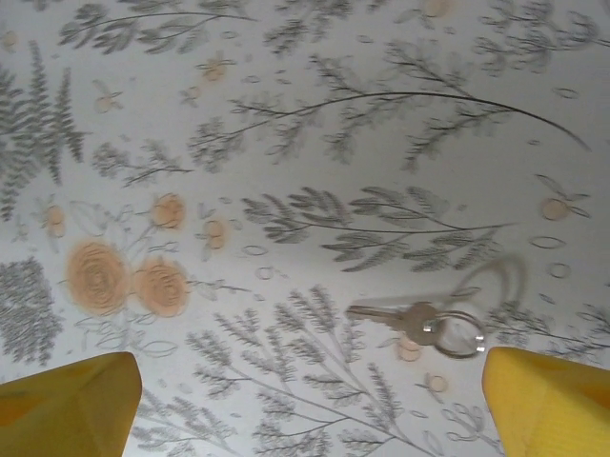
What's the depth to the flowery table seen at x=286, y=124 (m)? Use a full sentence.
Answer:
The camera is separated from the flowery table seen at x=286, y=124 by 0.162 m.
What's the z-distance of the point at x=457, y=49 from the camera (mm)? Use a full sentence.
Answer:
The range from the camera to the point at x=457, y=49 is 141 mm.
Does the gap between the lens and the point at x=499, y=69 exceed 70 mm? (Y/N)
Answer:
Y
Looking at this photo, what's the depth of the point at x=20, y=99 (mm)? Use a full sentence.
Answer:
The distance between the lens and the point at x=20, y=99 is 202 mm.
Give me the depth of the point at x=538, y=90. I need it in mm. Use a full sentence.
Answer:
Measured from the camera, the point at x=538, y=90 is 135 mm away.
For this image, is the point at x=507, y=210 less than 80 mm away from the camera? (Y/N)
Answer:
N
